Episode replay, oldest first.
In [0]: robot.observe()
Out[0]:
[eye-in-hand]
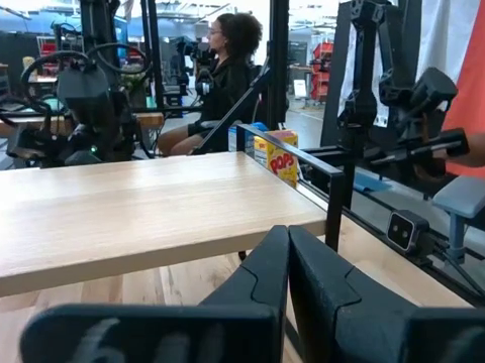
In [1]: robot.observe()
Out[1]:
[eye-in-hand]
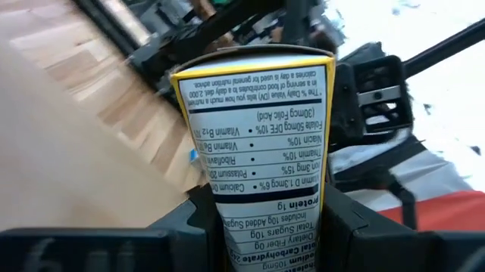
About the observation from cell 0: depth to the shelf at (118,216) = 22.7 cm.
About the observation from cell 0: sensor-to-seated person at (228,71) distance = 176.6 cm.
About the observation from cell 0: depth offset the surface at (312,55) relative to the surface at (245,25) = 236.2 cm.
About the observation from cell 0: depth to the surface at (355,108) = 83.3 cm.
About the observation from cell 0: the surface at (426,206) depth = 262.7 cm.
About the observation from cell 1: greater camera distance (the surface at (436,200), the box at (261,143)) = The surface at (436,200).
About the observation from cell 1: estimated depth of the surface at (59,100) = 26.3 cm.
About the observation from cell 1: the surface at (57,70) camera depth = 44.3 cm.
